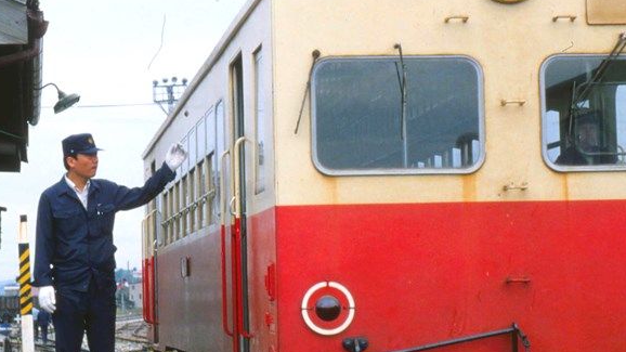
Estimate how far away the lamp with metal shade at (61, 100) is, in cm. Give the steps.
Edges: (45, 82), (62, 112)
Real size ~ 29.6 cm
Size in the image = sqrt((62 - 45)**2 + (112 - 82)**2) = 34 px
Focal length ~ 1370 px
Distance = focal length * real size / size in the image = 1370 * 29.6 / 34 = 1192.7 cm
